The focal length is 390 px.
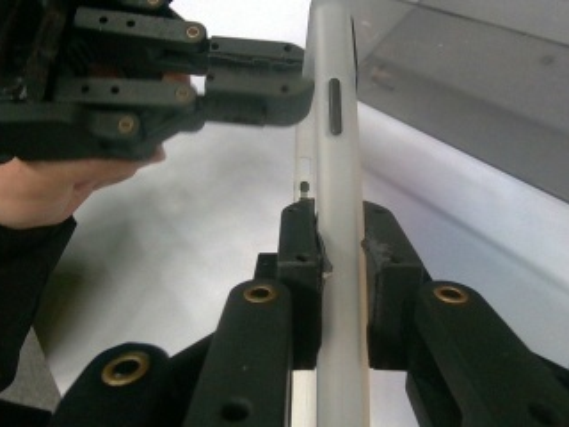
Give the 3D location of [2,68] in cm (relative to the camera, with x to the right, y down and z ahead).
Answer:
(-9.6, -4.9, 13.3)

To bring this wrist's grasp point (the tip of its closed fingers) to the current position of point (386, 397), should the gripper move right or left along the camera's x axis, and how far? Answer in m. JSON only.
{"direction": "right", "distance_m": 0.040}

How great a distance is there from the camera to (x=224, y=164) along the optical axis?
302 mm

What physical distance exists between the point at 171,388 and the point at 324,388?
33mm

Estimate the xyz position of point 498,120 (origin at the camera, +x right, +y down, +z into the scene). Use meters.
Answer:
(0.132, -0.057, 0.233)

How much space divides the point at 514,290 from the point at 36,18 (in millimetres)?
243

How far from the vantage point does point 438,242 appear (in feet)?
0.707

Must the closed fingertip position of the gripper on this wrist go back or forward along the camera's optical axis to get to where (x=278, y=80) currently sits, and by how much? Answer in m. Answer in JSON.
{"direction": "forward", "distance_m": 0.038}

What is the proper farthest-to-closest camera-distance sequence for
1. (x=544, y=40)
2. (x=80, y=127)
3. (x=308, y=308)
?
(x=544, y=40)
(x=80, y=127)
(x=308, y=308)

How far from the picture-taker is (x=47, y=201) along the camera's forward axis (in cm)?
19.0

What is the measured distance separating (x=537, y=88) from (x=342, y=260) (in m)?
0.222

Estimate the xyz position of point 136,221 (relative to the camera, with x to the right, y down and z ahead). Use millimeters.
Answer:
(-118, 6, 312)

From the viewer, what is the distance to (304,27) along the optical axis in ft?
1.113

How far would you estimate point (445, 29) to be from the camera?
28.1 centimetres

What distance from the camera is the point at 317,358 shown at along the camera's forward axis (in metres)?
0.083

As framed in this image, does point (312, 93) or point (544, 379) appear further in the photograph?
point (312, 93)

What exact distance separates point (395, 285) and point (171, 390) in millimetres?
46

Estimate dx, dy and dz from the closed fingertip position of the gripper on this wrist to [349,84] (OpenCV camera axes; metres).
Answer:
(0.009, -0.047, 0.009)

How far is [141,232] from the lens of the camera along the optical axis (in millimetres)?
304

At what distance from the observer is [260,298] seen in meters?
0.076

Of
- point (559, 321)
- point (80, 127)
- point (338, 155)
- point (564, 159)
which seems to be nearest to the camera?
point (338, 155)

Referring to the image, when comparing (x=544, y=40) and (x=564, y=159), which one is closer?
(x=564, y=159)

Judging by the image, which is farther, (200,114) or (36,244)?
(36,244)

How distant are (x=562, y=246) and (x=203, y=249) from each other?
0.215m

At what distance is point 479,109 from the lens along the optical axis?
0.792 ft

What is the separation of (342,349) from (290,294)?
1.6 cm

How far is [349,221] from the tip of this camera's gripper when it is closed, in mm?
19
